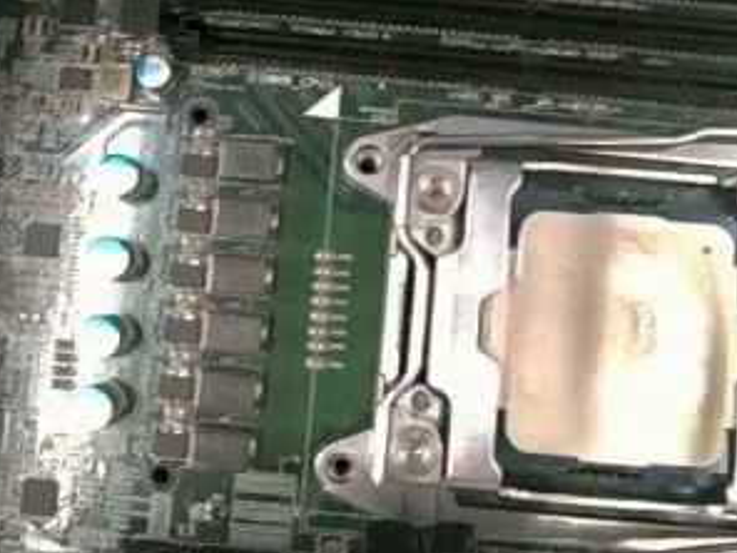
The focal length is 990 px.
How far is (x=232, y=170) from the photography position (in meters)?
0.18

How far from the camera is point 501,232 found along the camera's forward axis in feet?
0.58

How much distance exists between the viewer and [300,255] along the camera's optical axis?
0.18m

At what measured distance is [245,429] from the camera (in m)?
0.18

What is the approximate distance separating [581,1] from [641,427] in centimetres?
7.8

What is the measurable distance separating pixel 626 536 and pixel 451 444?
1.41 inches

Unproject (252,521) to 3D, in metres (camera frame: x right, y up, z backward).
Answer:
(-0.021, -0.043, -0.181)

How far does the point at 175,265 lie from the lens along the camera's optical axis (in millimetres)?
180

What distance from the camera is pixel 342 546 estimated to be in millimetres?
180

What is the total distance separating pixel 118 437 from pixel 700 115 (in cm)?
12.2

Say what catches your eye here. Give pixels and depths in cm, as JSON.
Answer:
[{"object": "cpu", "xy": [621, 332], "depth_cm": 17.5}, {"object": "cover", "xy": [434, 302], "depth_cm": 17.7}]

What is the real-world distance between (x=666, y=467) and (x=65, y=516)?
0.350ft

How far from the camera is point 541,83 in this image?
0.18 m

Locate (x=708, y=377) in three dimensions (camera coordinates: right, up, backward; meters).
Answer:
(0.059, -0.017, -0.175)

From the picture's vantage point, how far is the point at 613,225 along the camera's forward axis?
0.18 metres
